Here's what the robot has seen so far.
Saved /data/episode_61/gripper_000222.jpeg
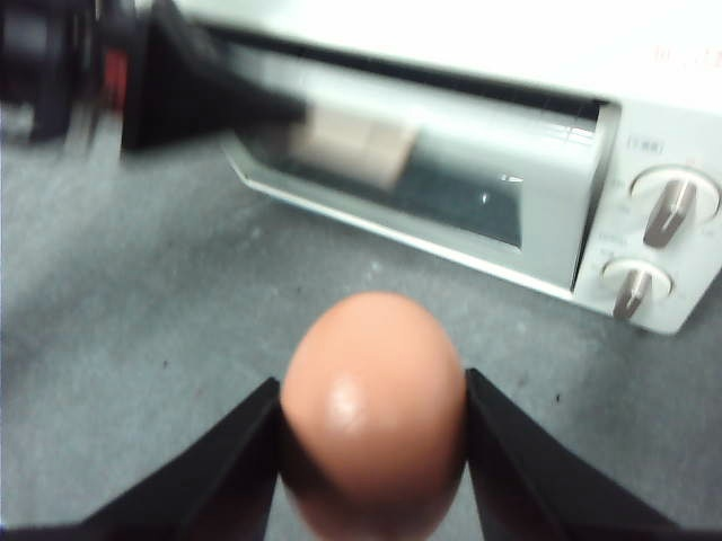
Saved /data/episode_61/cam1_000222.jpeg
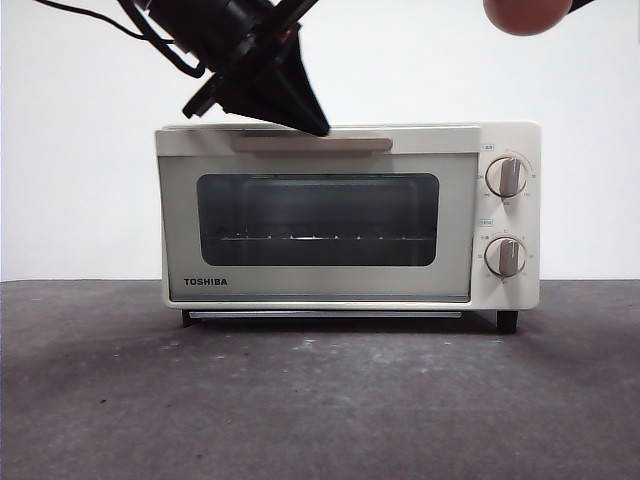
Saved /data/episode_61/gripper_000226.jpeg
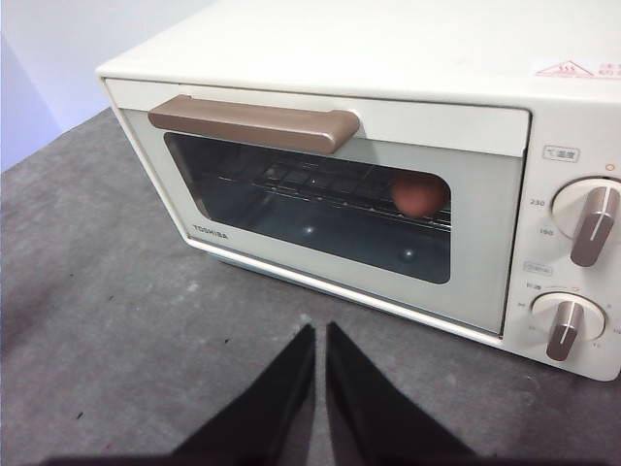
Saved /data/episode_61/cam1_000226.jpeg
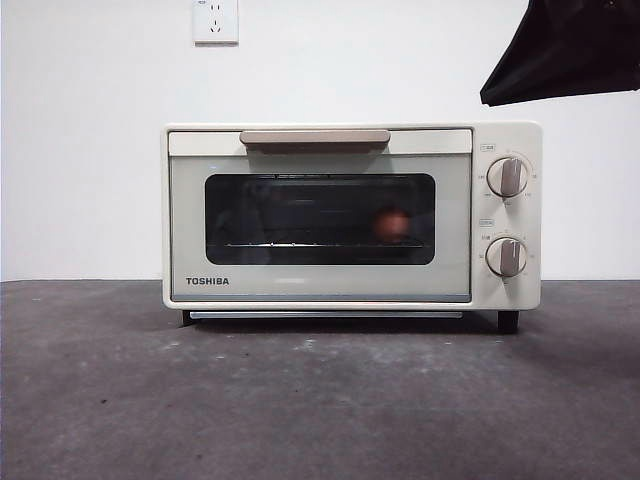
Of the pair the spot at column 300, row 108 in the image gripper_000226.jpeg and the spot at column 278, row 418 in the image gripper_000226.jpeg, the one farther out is the spot at column 300, row 108 in the image gripper_000226.jpeg.
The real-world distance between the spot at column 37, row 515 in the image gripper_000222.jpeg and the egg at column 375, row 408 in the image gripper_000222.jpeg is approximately 39.6 centimetres.
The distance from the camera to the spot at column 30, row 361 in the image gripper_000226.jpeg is 38.8 centimetres.
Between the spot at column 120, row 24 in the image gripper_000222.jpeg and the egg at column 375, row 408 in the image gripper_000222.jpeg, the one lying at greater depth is the spot at column 120, row 24 in the image gripper_000222.jpeg.
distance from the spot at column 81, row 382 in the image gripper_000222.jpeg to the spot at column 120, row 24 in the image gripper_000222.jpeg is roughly 31.1 centimetres
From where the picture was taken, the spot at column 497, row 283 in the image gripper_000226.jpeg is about 25.5 centimetres away.
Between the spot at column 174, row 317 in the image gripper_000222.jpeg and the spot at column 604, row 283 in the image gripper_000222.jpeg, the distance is 33.6 centimetres.
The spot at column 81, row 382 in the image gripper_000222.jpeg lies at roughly 41.9 centimetres from the camera.
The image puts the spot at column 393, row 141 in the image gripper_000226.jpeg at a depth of 22.3 centimetres.
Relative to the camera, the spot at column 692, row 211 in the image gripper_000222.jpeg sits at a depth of 22.9 centimetres.
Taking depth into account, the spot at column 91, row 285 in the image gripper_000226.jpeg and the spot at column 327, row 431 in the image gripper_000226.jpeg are 29.5 centimetres apart.
